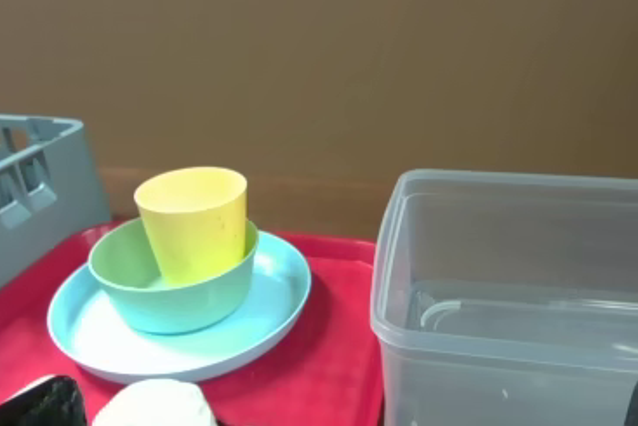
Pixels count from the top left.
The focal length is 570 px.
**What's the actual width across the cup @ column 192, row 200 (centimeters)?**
7.0cm.

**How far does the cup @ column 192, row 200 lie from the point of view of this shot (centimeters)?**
39.3cm.

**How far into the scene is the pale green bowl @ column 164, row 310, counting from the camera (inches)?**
14.2in.

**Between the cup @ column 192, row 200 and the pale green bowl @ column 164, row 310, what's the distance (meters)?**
0.077m.

